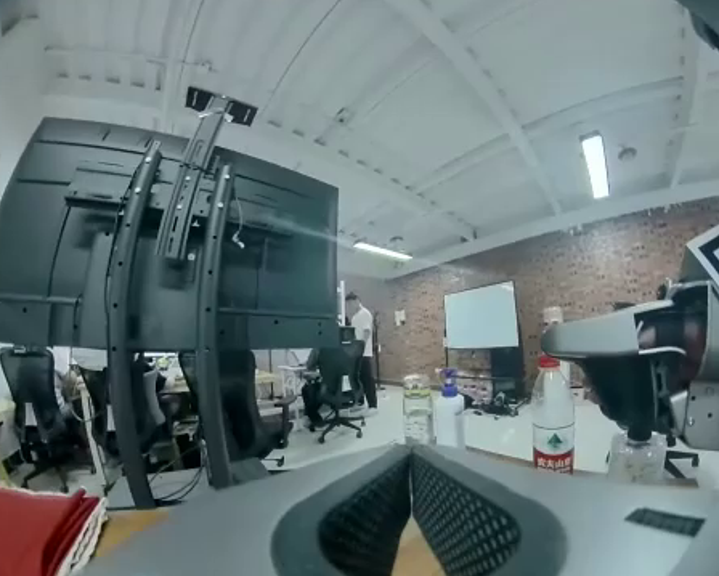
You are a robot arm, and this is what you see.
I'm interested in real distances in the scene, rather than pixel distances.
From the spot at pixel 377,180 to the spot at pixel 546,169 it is 2.516 m.
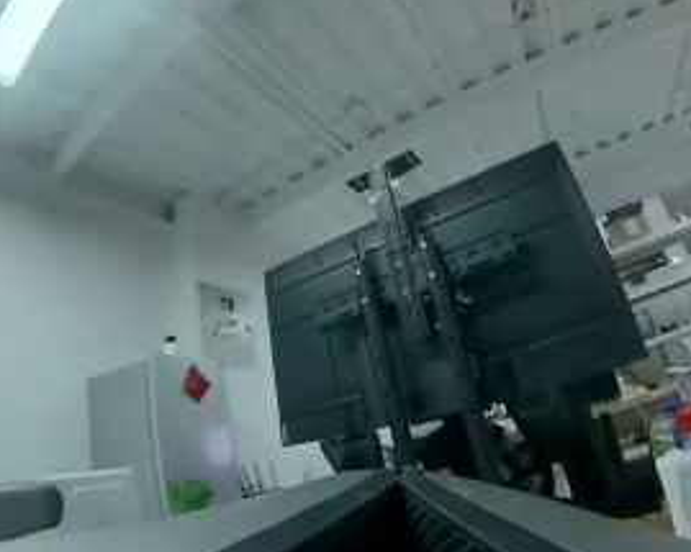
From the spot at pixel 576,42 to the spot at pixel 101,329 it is 4.226 m.
